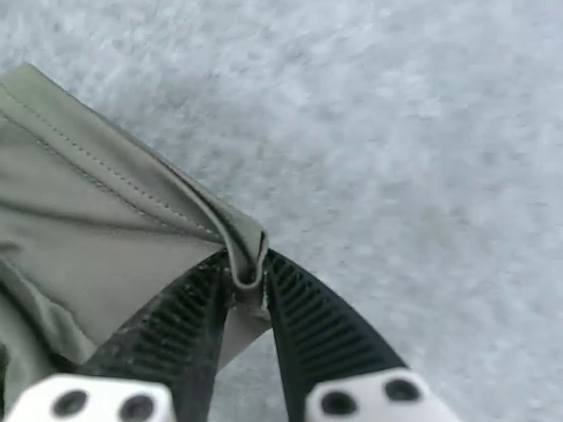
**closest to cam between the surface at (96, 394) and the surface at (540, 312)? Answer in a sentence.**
The closer one is the surface at (96, 394).

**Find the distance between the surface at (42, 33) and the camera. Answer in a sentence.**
The camera is 17.6 cm from the surface at (42, 33).

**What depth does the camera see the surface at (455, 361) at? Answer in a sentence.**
I'd say 25.2 cm.

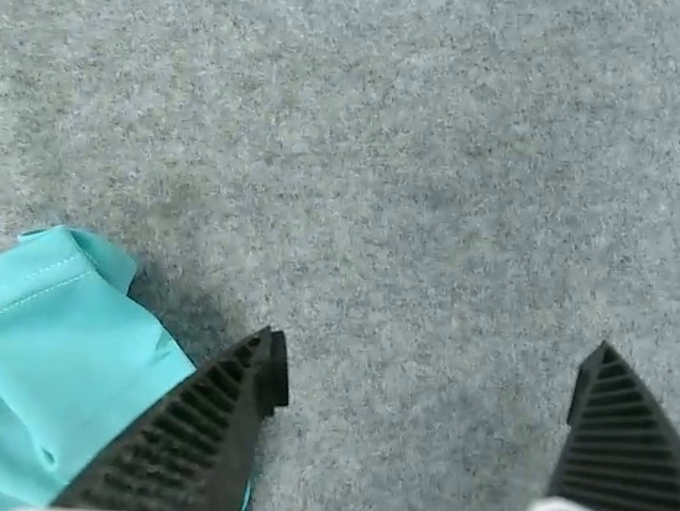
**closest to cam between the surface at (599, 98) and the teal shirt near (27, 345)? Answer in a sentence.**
The closer one is the teal shirt near (27, 345).

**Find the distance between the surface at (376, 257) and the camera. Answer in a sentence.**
The camera is 22.6 cm from the surface at (376, 257).

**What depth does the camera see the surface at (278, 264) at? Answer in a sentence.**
I'd say 22.2 cm.

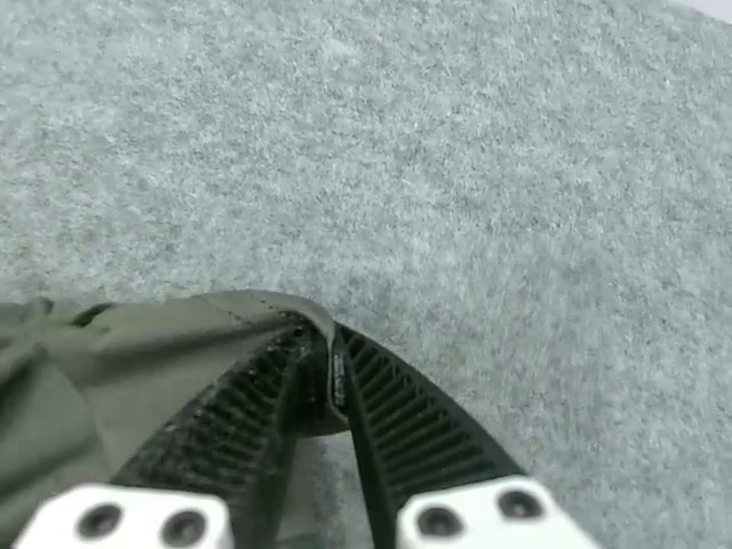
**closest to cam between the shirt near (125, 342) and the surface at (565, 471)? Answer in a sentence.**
The closer one is the shirt near (125, 342).

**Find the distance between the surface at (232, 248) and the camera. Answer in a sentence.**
The camera is 19.2 cm from the surface at (232, 248).

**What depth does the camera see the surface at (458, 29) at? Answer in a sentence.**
I'd say 23.9 cm.

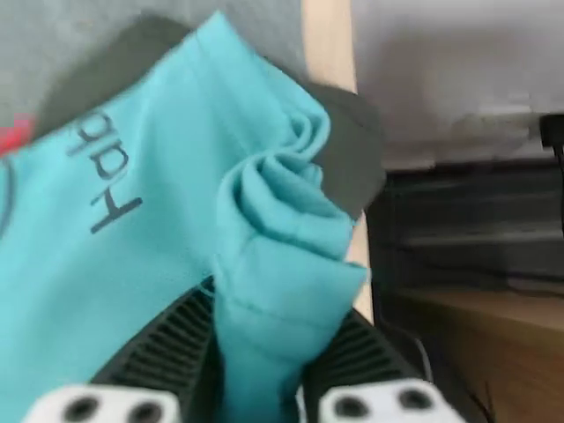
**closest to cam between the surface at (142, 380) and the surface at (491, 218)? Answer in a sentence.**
The closer one is the surface at (142, 380).

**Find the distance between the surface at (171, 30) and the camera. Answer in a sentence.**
The camera is 22.7 cm from the surface at (171, 30).

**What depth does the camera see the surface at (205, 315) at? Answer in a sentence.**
I'd say 10.3 cm.

